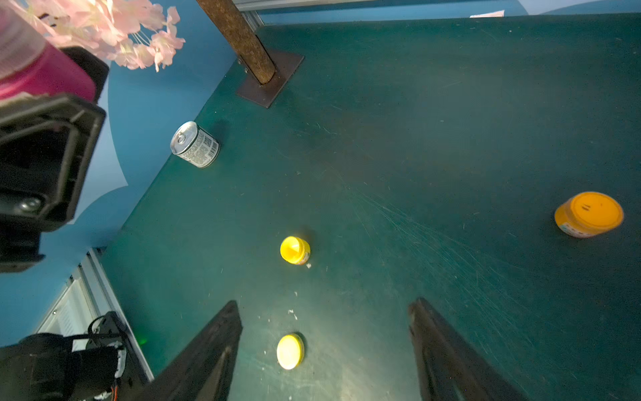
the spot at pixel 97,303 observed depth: 473 mm
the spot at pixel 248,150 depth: 473 mm
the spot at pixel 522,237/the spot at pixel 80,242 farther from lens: the spot at pixel 80,242
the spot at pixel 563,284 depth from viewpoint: 217 mm
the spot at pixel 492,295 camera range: 234 mm
